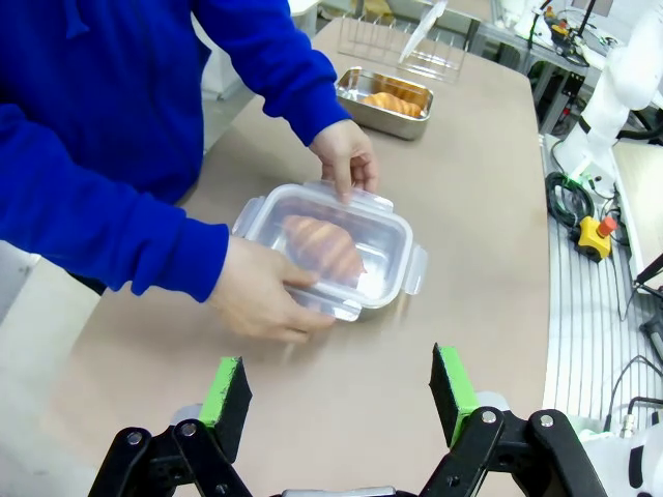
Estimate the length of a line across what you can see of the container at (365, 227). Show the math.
Physical size ≈ 20.3 cm
Edge pixels: (282, 186), (391, 301)
Size in the image = sqrt((391 - 282)^2 + (301 - 186)^2) = 158 px
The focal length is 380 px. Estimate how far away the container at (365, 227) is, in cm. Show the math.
Distance = focal length * physical size / size in the image = 380 * 20.3 / 158 = 48.8 cm
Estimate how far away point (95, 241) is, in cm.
28.1
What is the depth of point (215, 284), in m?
0.33
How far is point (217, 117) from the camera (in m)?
2.01
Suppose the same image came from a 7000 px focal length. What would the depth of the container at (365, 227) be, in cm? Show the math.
Distance = focal length * physical size / size in the image = 7000 * 20.3 / 158 = 899.4 cm
